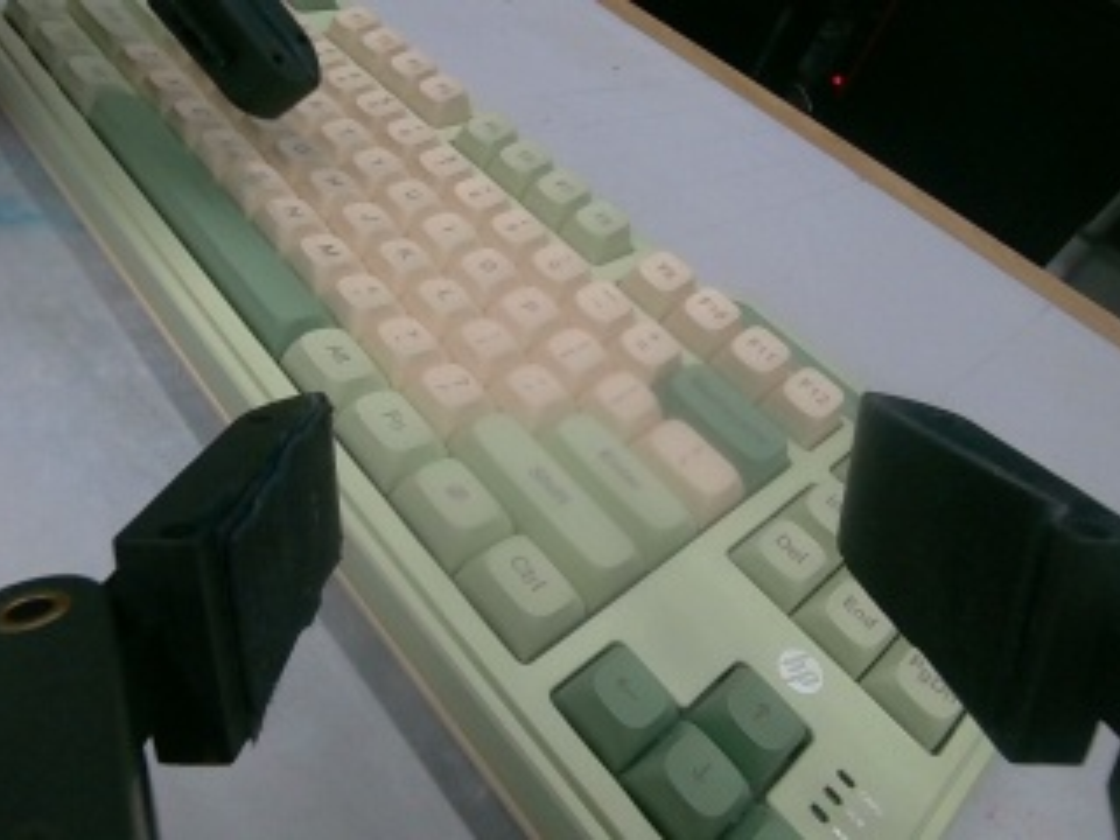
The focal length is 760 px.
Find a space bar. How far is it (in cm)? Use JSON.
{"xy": [278, 306], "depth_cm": 18.7}
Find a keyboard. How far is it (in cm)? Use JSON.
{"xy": [369, 253], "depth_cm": 21.3}
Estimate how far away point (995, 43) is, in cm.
149.3
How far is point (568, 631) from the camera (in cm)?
15.5
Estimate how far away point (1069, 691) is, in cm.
7.0
